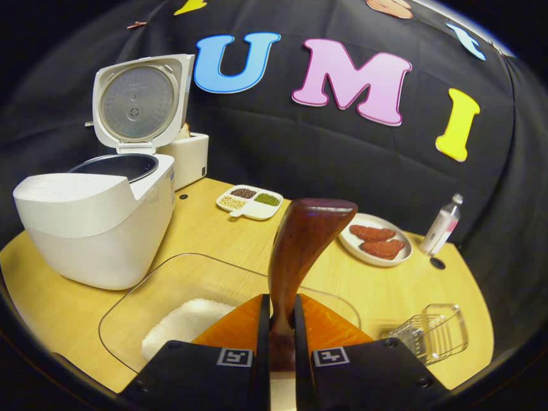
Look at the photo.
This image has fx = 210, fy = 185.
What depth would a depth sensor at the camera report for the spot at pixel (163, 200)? It's roughly 0.304m from the lens.
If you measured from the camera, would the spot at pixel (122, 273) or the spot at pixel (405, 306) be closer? Closer: the spot at pixel (122, 273)
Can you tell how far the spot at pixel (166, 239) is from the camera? Approximately 0.355m.
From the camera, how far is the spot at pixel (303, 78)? Maybe 0.513m.
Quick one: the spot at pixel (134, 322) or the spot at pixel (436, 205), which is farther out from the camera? The spot at pixel (436, 205) is the more distant one.
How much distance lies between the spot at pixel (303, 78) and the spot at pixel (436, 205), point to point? Close to 0.692m.
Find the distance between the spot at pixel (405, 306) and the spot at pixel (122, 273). Roughly 0.448m in a straight line.
